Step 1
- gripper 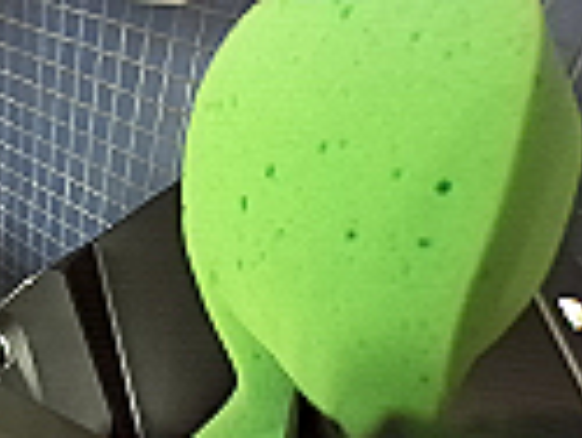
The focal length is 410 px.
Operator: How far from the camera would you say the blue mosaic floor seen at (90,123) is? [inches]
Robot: 29.4 inches from the camera.
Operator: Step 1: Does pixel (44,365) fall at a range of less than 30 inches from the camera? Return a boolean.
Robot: True
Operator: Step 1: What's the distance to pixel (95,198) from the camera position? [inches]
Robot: Pixel (95,198) sits about 30.8 inches away.
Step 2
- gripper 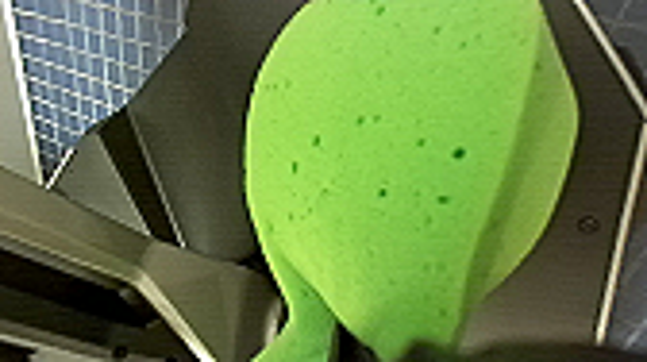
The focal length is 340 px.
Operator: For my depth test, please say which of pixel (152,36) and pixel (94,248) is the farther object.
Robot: That's pixel (152,36).
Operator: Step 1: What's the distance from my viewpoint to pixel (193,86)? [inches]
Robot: Roughly 24.9 inches.
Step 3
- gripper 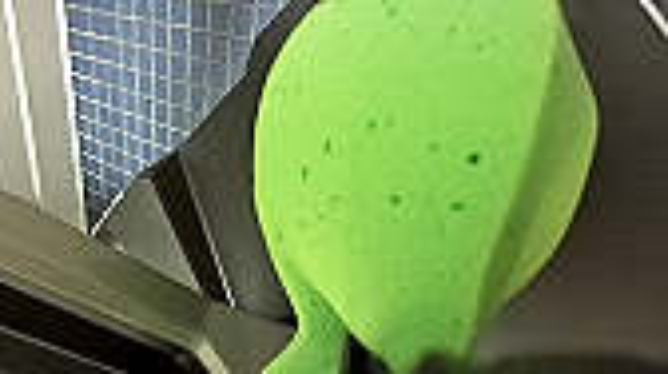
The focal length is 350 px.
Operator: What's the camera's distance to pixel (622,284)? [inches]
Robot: It's 7.2 inches away.
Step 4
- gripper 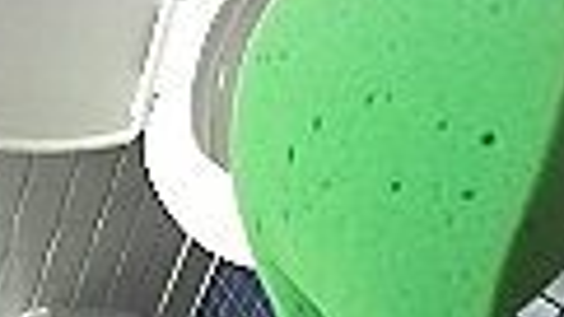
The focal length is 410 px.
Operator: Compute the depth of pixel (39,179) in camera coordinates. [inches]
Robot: 32.9 inches.
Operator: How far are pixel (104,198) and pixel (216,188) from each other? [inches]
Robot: Roughly 23.2 inches.
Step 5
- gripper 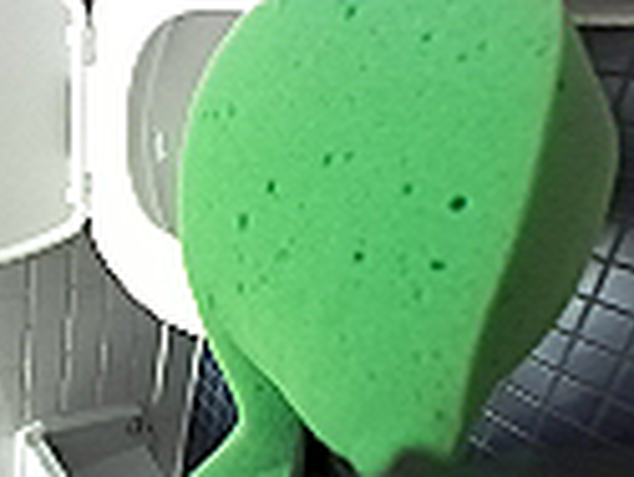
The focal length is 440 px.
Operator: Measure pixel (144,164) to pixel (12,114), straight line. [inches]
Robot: Just about 6.3 inches.
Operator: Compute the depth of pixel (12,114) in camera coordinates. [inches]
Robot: 18.5 inches.
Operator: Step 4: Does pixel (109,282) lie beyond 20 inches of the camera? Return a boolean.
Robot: True
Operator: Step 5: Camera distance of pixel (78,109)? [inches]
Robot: I'd estimate 19.6 inches.
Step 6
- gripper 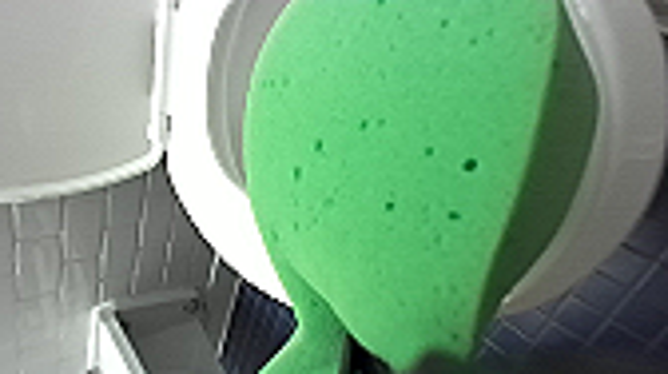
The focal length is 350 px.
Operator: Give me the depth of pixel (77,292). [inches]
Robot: 32.3 inches or so.
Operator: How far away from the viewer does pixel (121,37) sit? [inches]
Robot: About 16.3 inches.
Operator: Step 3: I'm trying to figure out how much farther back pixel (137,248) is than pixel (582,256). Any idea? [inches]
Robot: It's 10.0 inches deeper.
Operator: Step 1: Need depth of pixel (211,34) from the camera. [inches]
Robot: Roughly 23.5 inches.
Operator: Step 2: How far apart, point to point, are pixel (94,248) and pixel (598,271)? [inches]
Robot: Straight line: 11.5 inches.
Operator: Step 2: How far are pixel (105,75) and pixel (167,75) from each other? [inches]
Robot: approx 18.8 inches
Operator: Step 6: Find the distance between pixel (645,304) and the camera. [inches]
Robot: Approximately 18.6 inches.
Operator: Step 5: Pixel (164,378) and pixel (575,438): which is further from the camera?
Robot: Farther: pixel (164,378)
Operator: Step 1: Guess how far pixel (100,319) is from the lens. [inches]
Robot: Pixel (100,319) sits about 17.8 inches away.
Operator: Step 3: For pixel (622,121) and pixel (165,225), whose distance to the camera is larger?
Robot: The farther one is pixel (165,225).
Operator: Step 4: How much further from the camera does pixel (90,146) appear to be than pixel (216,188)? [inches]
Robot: It's 4.5 inches farther away.
